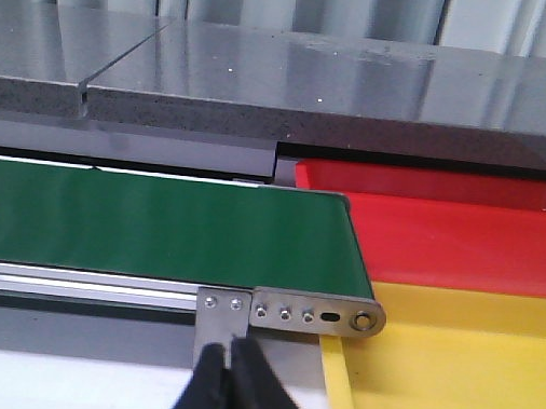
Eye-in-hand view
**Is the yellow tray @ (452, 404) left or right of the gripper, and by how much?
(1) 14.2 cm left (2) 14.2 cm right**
(2) 14.2 cm right

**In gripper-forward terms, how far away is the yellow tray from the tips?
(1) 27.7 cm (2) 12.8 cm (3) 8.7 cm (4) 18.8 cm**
(4) 18.8 cm

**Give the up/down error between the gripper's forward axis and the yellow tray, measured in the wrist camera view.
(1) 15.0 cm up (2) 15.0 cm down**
(2) 15.0 cm down

